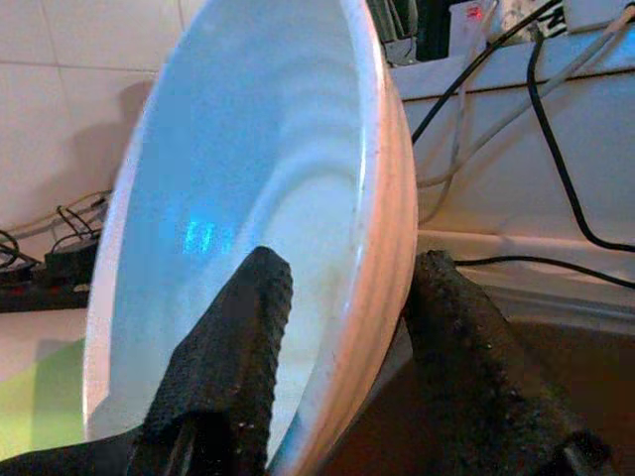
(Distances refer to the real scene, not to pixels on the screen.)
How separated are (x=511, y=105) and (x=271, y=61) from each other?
31.9 centimetres

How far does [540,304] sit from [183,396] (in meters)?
0.38

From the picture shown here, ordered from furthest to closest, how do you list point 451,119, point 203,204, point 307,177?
point 451,119 → point 203,204 → point 307,177

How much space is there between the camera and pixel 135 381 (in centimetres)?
17.5

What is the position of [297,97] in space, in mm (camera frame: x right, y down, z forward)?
(-8, -55, 158)

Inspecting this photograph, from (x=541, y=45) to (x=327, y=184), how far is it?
1.031 ft

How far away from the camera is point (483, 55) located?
1.253ft

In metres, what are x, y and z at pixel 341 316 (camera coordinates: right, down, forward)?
(0.004, 0.013, 0.063)

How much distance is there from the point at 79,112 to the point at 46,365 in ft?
1.75

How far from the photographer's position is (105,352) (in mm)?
177

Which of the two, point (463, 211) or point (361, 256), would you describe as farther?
point (463, 211)

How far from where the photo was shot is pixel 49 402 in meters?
0.30

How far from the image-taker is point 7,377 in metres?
0.35

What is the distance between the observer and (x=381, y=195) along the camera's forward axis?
64 mm

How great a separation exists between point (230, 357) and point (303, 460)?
2.1cm

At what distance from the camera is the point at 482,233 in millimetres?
453

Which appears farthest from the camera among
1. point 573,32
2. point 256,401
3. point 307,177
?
point 573,32

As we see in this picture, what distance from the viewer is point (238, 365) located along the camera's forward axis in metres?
0.06

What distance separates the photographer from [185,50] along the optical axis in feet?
0.57

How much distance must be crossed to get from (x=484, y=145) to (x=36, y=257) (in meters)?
0.70

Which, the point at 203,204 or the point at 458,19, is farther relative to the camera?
the point at 458,19

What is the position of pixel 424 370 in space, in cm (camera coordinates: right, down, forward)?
(2.2, 2.8, 8.1)
